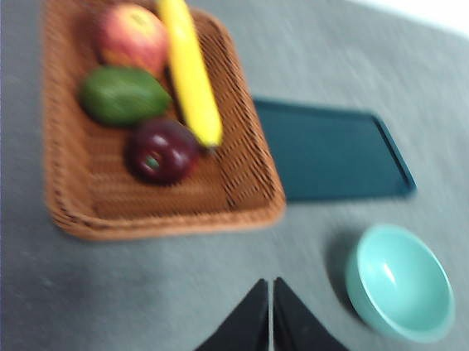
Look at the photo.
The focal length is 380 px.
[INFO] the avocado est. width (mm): 56
